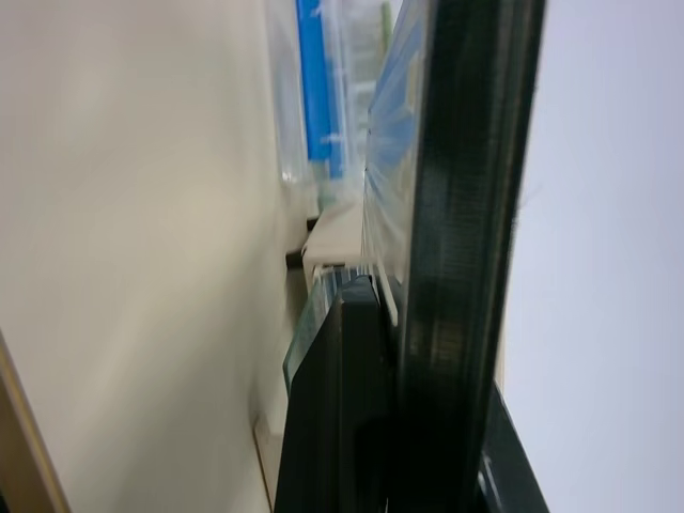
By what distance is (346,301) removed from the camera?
7.4cm

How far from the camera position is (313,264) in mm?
346

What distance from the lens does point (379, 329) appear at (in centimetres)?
6.8
